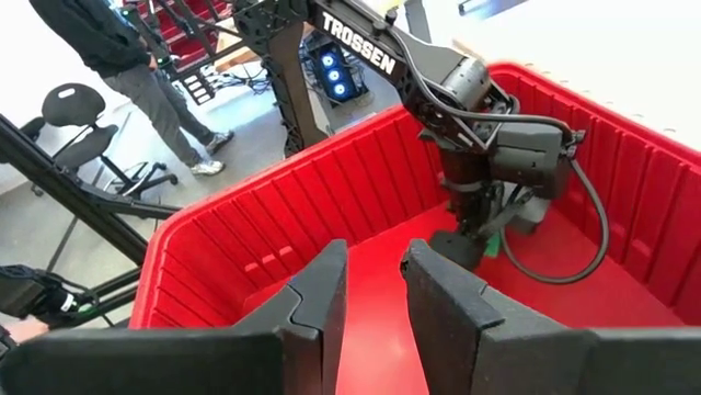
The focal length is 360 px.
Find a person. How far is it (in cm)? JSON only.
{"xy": [133, 49], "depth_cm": 210.4}
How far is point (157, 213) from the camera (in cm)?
62.5
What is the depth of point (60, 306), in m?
0.74
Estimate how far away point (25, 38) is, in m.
3.17
